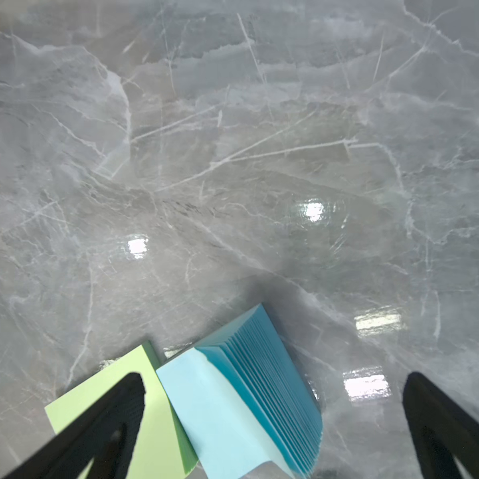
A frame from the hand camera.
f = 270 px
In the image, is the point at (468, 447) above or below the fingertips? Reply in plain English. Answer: In the image, the point at (468, 447) is below the fingertips.
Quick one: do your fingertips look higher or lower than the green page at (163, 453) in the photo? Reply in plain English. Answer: In the photo, the fingertips appear higher than the green page at (163, 453).
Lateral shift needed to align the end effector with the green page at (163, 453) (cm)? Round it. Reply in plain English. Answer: Roughly 7 centimeters left for the green page at (163, 453).
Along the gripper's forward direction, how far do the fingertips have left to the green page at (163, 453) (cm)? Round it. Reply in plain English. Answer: About 3 centimeters.
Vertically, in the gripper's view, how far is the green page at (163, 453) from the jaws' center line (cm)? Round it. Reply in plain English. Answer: Jog 10 centimeters down.
